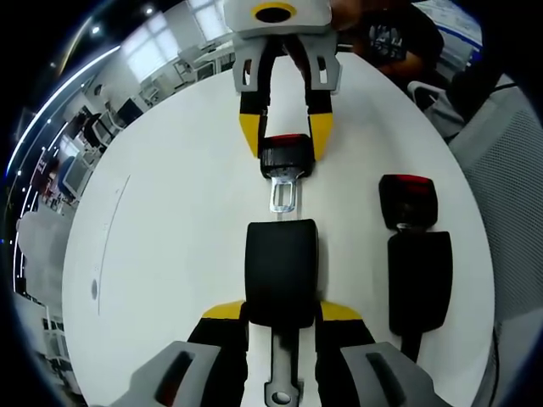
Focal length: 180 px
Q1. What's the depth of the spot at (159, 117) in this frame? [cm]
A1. 35.9 centimeters.

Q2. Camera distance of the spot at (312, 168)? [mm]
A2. 175 millimeters.

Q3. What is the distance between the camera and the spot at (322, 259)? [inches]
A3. 5.4 inches.

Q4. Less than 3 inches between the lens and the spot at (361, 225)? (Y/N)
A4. N.

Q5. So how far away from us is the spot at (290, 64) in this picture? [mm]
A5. 327 millimeters.

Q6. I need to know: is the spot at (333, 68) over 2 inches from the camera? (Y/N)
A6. Y.

